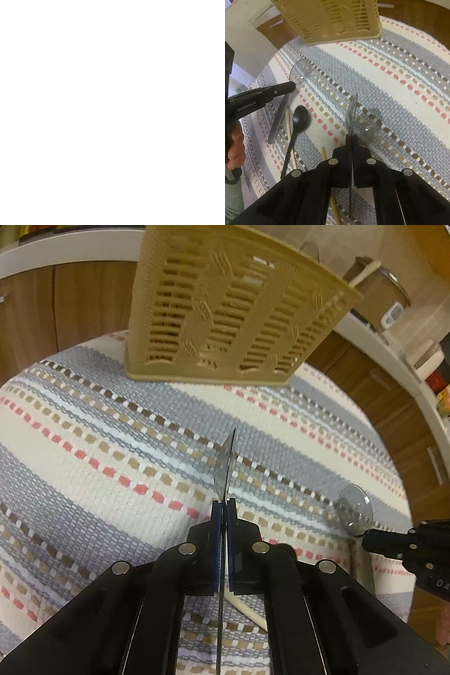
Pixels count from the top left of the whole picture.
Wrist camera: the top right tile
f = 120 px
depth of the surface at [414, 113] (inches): 5.1
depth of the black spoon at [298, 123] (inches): 6.9
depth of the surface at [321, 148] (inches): 6.5
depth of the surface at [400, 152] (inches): 4.9
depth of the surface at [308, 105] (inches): 7.7
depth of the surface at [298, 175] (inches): 2.7
